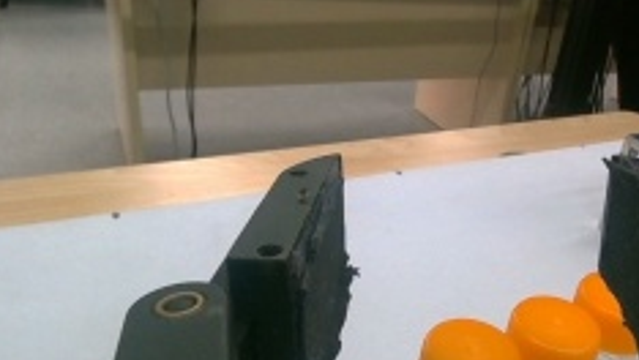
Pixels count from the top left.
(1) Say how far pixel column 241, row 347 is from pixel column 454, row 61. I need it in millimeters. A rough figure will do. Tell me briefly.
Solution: Around 1778 mm.
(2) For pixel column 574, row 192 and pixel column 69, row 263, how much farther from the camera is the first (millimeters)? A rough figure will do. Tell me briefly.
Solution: 107 mm more distance.
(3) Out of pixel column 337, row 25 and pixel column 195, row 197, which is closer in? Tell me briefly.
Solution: Should be pixel column 195, row 197.
